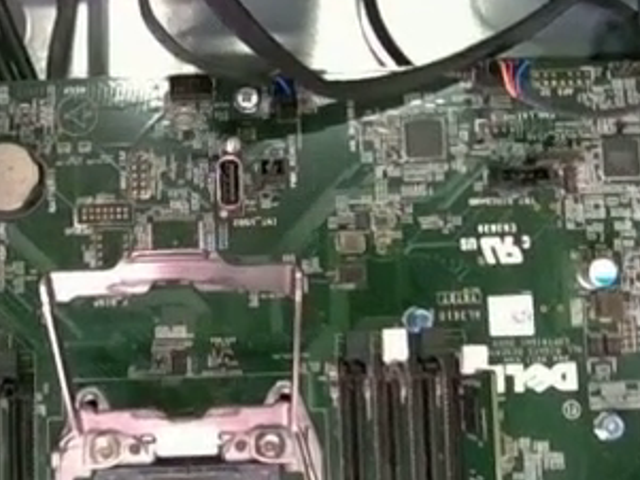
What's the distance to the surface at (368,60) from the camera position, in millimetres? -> 270mm
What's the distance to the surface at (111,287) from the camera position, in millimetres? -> 233mm
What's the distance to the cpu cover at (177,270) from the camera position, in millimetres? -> 238mm
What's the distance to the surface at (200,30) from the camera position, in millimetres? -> 266mm
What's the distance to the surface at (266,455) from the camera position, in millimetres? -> 233mm
